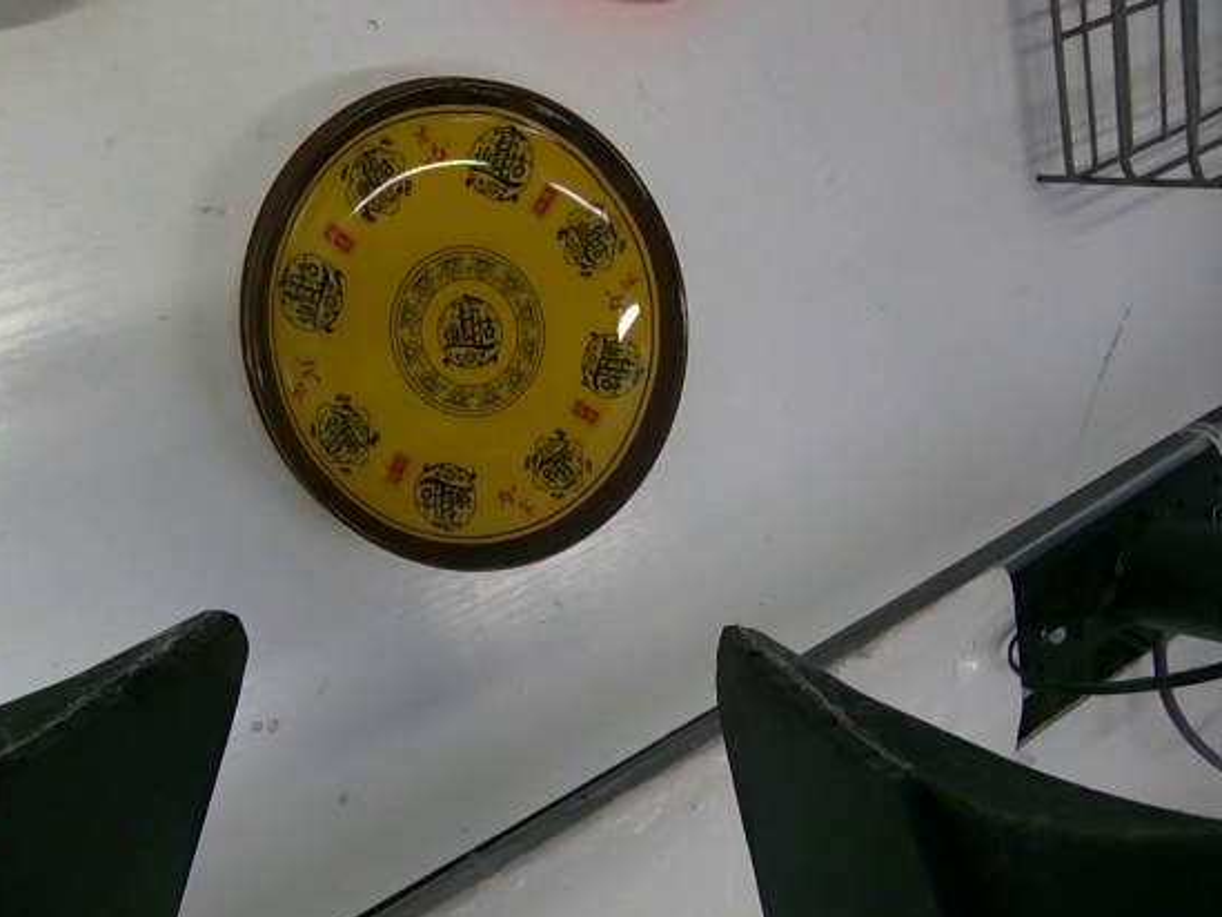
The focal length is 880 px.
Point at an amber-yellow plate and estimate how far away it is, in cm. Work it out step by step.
Location: (468, 321)
Opposite edges: (464, 81), (464, 566)
Size in the image = 566 - 81 = 485 px
True size ≈ 14.9 cm
Depth = focal length · true size / size in the image = 880 · 14.9 / 485 = 27.0 cm
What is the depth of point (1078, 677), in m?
0.490
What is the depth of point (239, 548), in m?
0.269
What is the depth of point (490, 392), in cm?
29.1
